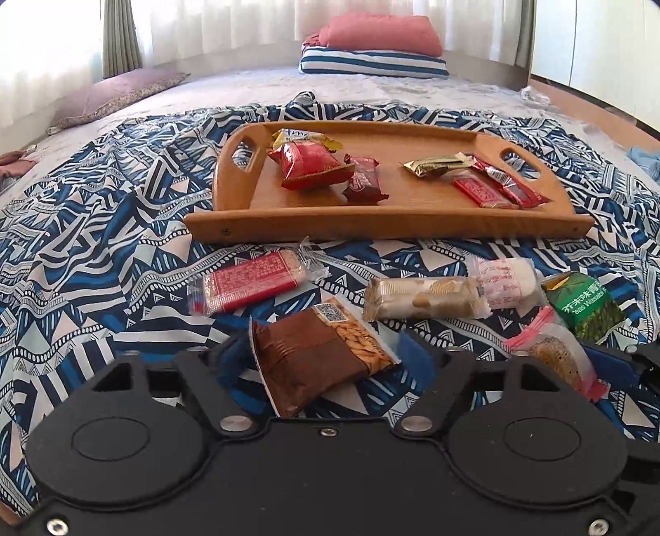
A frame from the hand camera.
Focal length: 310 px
camera-to-point (141, 89) distance	102.9 cm
camera range to point (234, 76)	118.3 cm
Euclidean point (485, 70)–point (141, 89)	178.8 cm
sensor-to-point (540, 56) distance	104.0 cm
point (160, 275) to point (540, 56) straight line	182.5 cm
3D dist point (234, 76) to point (307, 127)	109.9 cm
nearer the camera, point (160, 275) or point (485, 70)	Point (160, 275)
